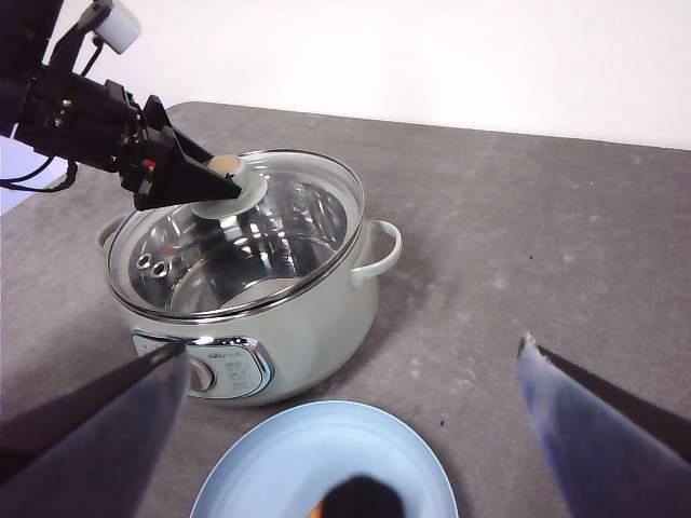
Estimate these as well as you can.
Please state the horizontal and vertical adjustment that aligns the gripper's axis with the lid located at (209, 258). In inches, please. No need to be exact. left by 6 / down by 5
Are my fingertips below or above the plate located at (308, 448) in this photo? above
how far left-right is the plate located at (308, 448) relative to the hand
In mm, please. left by 38
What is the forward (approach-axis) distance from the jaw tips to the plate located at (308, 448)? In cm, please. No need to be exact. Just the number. 21
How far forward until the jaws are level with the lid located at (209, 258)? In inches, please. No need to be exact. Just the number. 14
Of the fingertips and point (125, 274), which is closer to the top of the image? point (125, 274)
